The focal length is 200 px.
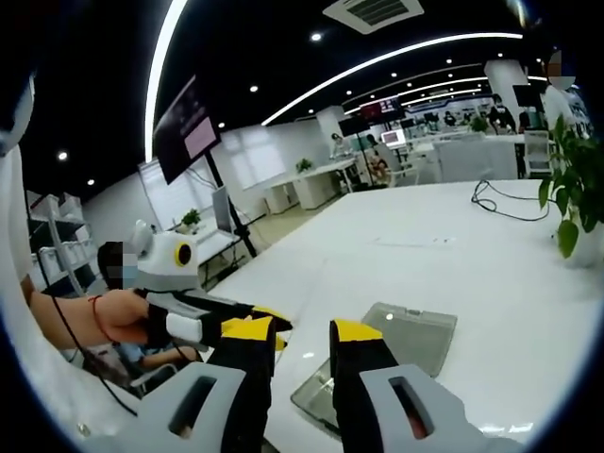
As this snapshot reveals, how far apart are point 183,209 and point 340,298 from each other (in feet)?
16.444

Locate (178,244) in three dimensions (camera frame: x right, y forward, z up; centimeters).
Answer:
(-12.9, 18.0, -1.4)

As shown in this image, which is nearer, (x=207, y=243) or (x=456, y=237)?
(x=456, y=237)

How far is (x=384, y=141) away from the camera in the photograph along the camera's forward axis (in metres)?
2.452

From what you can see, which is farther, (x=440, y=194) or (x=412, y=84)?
(x=412, y=84)

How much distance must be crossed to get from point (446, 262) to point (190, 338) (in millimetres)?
502

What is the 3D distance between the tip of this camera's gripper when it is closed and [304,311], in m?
0.341

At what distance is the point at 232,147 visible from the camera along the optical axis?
4.915 metres

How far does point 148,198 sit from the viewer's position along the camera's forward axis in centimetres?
382.9

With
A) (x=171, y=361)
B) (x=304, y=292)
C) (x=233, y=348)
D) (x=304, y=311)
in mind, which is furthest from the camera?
(x=171, y=361)

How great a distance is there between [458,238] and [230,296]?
732 mm

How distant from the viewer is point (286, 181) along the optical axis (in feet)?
14.178

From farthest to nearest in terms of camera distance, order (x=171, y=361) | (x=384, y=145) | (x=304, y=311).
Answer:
1. (x=384, y=145)
2. (x=171, y=361)
3. (x=304, y=311)

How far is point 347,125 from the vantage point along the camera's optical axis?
3.393 m

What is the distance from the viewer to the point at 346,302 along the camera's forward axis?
42.1 centimetres

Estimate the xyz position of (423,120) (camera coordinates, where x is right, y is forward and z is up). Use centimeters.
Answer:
(403.2, 502.0, 371.1)

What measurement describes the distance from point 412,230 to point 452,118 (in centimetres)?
679.7

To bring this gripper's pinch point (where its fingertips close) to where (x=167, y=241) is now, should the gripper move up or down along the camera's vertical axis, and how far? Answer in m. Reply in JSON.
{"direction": "up", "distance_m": 0.052}

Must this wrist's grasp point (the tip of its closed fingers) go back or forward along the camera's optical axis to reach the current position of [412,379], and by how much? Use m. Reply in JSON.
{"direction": "back", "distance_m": 0.077}

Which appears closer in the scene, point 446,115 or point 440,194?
point 440,194

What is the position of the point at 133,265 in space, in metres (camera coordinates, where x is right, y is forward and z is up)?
(-0.176, 0.151, -0.036)

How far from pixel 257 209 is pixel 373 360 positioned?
541.6cm

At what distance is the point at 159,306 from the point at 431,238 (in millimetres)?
621

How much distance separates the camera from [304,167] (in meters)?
4.523

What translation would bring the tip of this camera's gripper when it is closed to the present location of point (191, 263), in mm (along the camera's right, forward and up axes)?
(-130, 73, 25)

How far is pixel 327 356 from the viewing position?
305mm

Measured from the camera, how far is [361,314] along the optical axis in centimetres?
36.9
